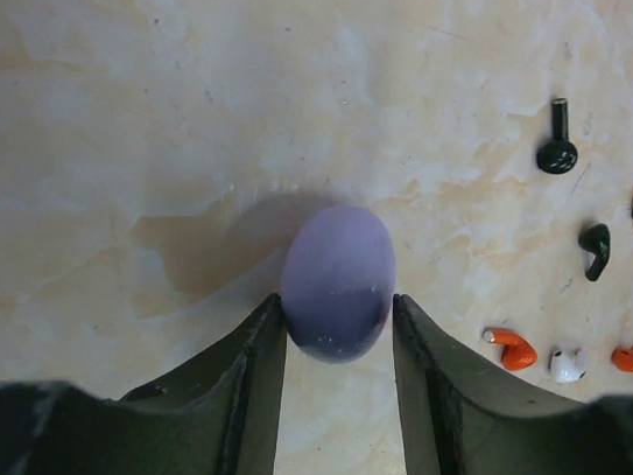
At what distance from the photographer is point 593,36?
0.666 ft

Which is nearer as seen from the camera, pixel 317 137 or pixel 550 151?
pixel 317 137

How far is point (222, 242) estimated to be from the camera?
0.143 meters

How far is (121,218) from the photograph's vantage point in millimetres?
129

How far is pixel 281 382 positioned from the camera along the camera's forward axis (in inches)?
5.39

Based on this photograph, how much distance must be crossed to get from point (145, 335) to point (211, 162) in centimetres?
5.5

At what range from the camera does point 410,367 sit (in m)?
0.107

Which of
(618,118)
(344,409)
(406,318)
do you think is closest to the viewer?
(406,318)

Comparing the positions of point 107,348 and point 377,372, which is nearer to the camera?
point 107,348

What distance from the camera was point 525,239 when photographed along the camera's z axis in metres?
0.208

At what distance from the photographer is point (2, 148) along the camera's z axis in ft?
0.373

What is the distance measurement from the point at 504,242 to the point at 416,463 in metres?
0.130

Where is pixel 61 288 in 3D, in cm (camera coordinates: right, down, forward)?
(-6.9, 1.4, 12.5)

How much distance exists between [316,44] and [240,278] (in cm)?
7.8

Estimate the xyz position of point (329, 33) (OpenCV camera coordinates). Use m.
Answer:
(0.004, -0.065, 0.145)

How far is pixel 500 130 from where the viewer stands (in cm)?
18.7

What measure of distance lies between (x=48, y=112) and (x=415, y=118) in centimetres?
11.5

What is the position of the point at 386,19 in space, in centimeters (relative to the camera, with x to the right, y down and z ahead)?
(2.4, -7.3, 15.3)

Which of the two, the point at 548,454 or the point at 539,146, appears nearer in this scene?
the point at 548,454

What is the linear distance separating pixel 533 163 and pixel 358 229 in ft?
0.366

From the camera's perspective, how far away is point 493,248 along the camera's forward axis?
19.9 cm

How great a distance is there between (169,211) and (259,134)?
3.6 cm

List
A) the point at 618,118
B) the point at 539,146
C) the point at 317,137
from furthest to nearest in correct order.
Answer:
the point at 618,118
the point at 539,146
the point at 317,137
